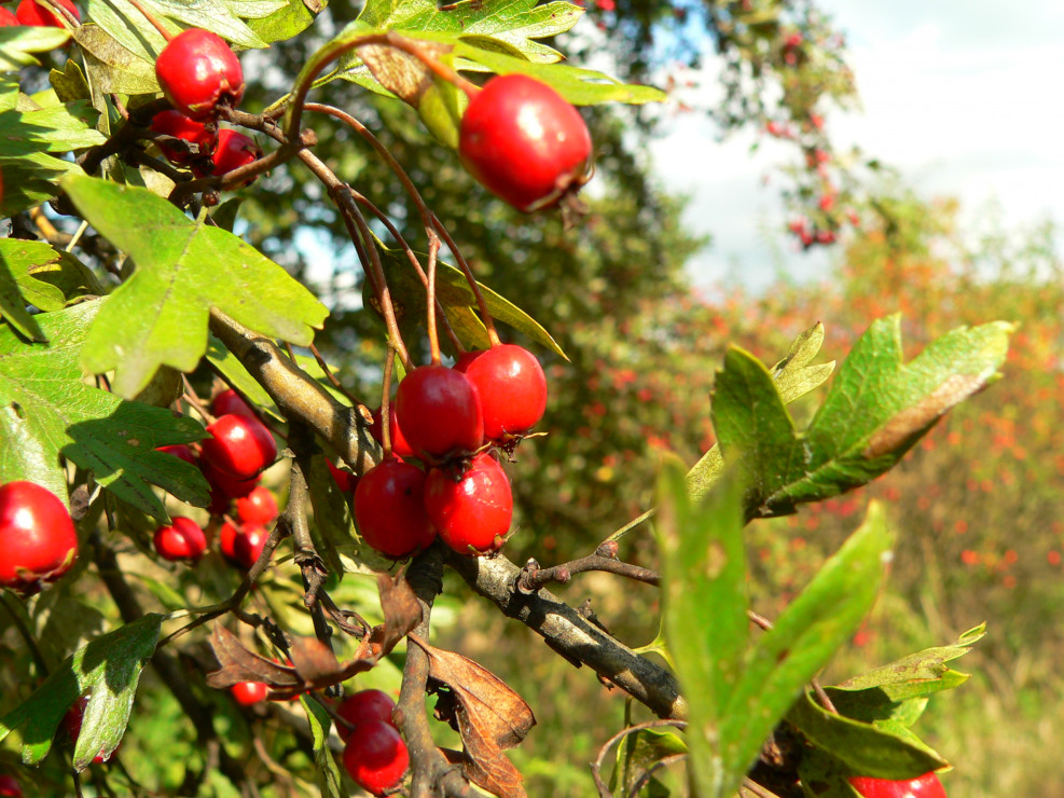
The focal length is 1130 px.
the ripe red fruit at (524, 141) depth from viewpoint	10.2 centimetres
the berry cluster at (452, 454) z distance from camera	12.3 centimetres
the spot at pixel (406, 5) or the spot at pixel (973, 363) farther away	The spot at pixel (406, 5)
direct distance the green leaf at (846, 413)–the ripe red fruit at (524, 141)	4.1 centimetres
